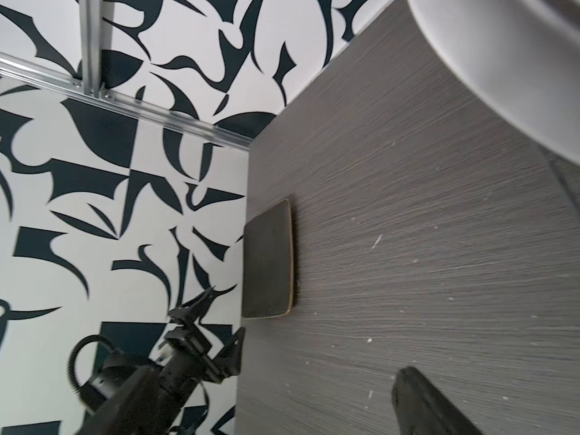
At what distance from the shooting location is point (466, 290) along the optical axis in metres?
0.306

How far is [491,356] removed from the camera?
279 mm

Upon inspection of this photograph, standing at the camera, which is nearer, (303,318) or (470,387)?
(470,387)

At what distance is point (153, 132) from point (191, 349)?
0.541m

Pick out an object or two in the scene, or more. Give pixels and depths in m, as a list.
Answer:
- dark rounded-square plate (267, 261): 0.635 m

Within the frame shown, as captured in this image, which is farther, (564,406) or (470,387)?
(470,387)

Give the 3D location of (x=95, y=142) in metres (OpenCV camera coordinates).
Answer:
(-0.455, -0.164, 0.691)

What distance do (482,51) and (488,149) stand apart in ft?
0.627

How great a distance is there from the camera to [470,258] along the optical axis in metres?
0.307

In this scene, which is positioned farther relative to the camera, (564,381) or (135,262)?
(135,262)

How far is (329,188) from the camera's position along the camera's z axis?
0.512m

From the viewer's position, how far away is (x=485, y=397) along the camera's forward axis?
27.9cm

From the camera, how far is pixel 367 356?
1.294 ft

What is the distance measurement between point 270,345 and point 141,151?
531mm

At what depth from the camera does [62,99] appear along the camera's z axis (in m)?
0.670

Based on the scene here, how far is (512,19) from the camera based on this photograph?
5.82 inches

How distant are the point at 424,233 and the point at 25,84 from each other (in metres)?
0.832

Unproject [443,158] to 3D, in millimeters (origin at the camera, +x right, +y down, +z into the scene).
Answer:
(170, -62, 346)
